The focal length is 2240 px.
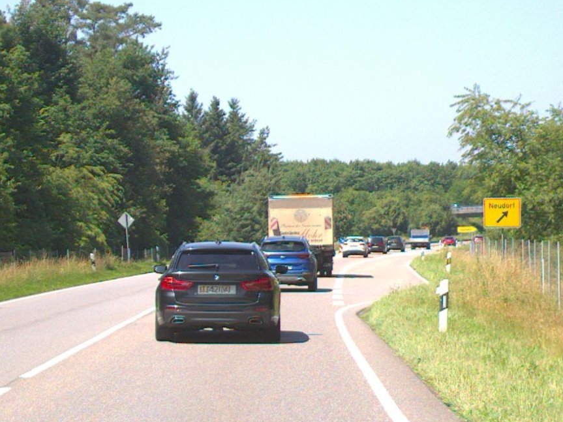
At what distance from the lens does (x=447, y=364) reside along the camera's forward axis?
83.9 feet

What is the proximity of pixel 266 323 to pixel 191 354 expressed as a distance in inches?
104

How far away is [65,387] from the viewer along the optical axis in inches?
890

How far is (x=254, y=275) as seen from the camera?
31727mm

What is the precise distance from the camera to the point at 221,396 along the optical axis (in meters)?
21.4

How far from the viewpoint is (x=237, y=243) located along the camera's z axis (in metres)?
32.3

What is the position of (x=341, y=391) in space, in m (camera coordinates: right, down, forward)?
(0.60, 1.80, 22.46)

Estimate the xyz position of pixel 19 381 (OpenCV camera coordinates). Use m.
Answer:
(-2.77, 1.79, 23.57)

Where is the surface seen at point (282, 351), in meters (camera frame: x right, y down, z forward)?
(0.01, 1.86, 29.80)

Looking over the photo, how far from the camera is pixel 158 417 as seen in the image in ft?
62.9

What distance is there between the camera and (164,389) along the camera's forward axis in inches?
890

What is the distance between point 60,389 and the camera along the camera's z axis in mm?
22511

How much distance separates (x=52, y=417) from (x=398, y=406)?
339 cm

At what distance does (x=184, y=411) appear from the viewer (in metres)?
19.7
